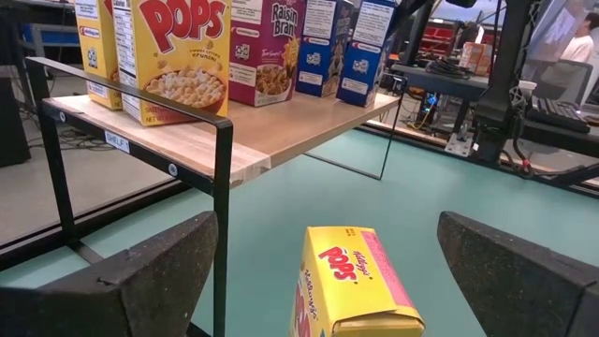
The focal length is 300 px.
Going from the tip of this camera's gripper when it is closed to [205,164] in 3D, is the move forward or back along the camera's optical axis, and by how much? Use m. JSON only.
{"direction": "forward", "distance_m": 0.072}

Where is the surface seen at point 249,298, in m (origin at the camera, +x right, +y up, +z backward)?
(-0.049, -0.117, -0.282)

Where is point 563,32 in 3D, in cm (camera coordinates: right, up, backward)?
(80.6, 43.2, -92.5)

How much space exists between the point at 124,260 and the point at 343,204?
404mm

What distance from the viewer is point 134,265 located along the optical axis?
66mm

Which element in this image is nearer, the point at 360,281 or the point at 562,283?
the point at 562,283

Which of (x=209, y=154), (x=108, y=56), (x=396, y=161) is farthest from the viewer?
(x=396, y=161)

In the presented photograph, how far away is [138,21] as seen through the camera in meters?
0.19

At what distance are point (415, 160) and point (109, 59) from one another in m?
0.60

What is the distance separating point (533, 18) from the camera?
0.53 meters

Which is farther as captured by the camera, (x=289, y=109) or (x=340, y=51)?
(x=340, y=51)

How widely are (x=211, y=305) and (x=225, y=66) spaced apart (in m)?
0.20

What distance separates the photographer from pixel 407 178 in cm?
57.7

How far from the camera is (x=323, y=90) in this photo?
406 millimetres

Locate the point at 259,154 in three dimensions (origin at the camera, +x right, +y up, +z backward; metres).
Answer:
(-0.029, 0.012, -0.208)

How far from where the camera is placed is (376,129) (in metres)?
0.80

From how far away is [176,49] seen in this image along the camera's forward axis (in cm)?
21.2

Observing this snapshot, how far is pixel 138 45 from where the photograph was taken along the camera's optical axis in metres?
0.19

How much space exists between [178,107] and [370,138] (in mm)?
652

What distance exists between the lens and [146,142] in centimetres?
20.0

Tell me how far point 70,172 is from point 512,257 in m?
2.74

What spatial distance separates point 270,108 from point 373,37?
0.507ft

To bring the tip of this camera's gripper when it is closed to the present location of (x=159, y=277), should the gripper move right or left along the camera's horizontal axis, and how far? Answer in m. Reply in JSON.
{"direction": "left", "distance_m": 0.044}

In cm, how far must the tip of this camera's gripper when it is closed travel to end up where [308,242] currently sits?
7.1

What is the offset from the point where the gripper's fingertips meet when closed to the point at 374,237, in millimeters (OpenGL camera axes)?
(32, -19, -68)

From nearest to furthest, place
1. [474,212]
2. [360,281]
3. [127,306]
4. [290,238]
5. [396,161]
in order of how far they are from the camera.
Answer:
[127,306] < [360,281] < [290,238] < [474,212] < [396,161]

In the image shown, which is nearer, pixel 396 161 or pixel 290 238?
pixel 290 238
